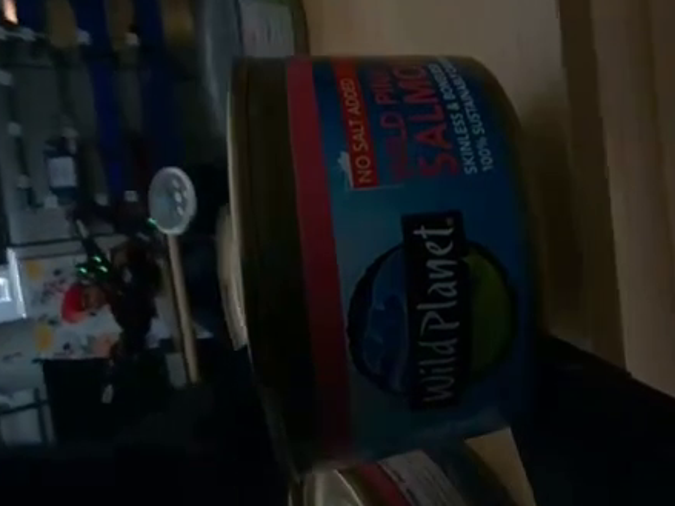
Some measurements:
greater camera distance (pixel 320,242, pixel 203,209) = Pixel 203,209.
Euclidean distance the blue-labelled tin at 406,262 to pixel 203,209 = 0.78 m.
range to the blue-labelled tin at 406,262 = 0.08 m.
pixel 326,126 z distance from camera = 0.08 m.
pixel 594,48 depth estimate = 0.11 m.
closer to camera (pixel 405,46 vs pixel 395,126) = Pixel 395,126.
camera range to pixel 595,488 = 0.07 m.
